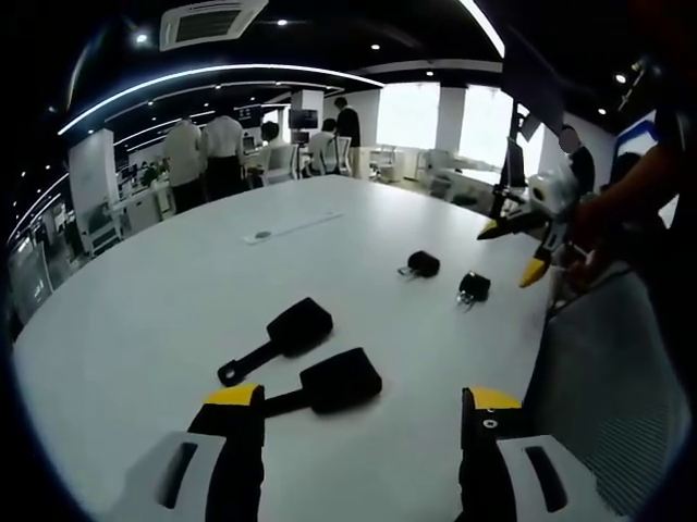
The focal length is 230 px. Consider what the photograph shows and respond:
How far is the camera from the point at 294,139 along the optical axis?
3.019m

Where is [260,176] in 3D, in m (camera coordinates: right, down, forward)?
(-1.146, -1.185, 2.303)

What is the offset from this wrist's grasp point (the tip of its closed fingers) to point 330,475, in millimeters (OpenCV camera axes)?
(-30, 115, 32)

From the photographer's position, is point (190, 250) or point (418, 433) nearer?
point (418, 433)

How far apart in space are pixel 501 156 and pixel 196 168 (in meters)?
4.537

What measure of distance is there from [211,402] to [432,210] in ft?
2.577

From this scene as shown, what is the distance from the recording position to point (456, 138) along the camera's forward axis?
3.481m

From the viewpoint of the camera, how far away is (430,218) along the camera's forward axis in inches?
26.24

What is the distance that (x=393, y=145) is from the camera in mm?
4363

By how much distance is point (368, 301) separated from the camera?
1.130ft

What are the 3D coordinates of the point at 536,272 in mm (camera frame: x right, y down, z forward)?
(252, -10, 261)

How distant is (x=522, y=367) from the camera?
0.788 ft

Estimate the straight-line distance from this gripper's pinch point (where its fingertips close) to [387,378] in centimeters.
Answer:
13.6

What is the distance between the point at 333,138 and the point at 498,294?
2.857 meters

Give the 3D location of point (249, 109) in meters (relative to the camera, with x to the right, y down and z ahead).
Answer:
(-1.646, -2.542, 2.459)

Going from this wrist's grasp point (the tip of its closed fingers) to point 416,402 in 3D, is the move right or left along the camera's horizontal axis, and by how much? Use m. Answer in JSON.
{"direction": "right", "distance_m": 0.056}

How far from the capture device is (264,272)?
397 millimetres

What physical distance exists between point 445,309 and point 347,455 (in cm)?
25.0

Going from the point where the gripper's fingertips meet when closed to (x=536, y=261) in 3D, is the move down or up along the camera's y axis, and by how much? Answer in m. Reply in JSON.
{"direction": "up", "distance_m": 0.084}

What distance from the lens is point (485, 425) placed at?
0.066 m

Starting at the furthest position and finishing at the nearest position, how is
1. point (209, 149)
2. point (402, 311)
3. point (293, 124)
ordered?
point (293, 124), point (209, 149), point (402, 311)

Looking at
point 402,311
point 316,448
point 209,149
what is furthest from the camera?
point 209,149

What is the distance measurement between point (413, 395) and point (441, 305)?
16.5cm

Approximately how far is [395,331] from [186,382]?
0.282 m

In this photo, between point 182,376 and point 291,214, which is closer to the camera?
point 182,376

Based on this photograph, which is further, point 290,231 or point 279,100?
point 279,100

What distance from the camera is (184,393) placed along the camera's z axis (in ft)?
0.621
